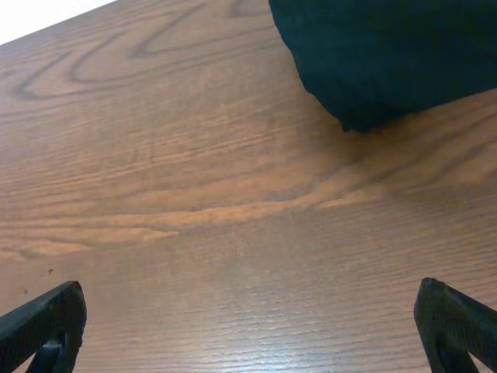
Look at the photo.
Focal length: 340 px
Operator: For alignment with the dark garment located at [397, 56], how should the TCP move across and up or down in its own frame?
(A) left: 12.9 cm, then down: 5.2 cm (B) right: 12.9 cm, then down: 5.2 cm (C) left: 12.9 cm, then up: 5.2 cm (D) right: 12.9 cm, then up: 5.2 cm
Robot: (D) right: 12.9 cm, then up: 5.2 cm
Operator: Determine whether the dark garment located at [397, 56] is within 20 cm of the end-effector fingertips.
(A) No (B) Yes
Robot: (A) No
